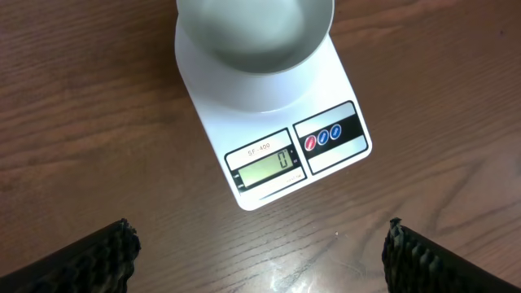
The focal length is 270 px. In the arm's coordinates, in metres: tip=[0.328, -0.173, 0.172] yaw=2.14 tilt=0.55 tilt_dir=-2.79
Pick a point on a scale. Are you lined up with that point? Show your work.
Scale: pixel (269, 122)
Going straight down, the gripper lands at: (239, 195)
Gap right in the image ≈ 0.027 m
Gap up in the image ≈ 0.070 m
Image right, in the arm's axes = (cos(yaw), sin(yaw)) = (cos(2.14), sin(2.14)) = (-0.539, 0.842)
Image up, in the arm's axes = (-sin(yaw), cos(yaw)) = (-0.842, -0.539)
Move = gap right · image right + gap up · image up = 0.027 · (-0.539, 0.842) + 0.070 · (-0.842, -0.539) = (-0.073, -0.015) m
Target = tip + move = (0.328, -0.173) + (-0.073, -0.015) = (0.255, -0.188) m
Length of the move = √((-0.073)² + (-0.015)²) = 0.075 m
Lined up (within 0.02 m)? 0.075 ≥ 0.02, so no
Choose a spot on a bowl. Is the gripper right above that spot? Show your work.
Bowl: pixel (254, 37)
Going straight down, the gripper lands at: (239, 195)
Gap right in the image ≈ 0.009 m
Gap up in the image ≈ 0.145 m
Image right, in the arm's axes = (cos(yaw), sin(yaw)) = (cos(2.14), sin(2.14)) = (-0.539, 0.842)
Image up, in the arm's axes = (-sin(yaw), cos(yaw)) = (-0.842, -0.539)
Move = gap right · image right + gap up · image up = 0.009 · (-0.539, 0.842) + 0.145 · (-0.842, -0.539) = (-0.127, -0.071) m
Target = tip + move = (0.328, -0.173) + (-0.127, -0.071) = (0.201, -0.244) m
Length of the move = √((-0.127)² + (-0.071)²) = 0.145 m
Lined up (within 0.02 m)? 0.145 ≥ 0.02, so no
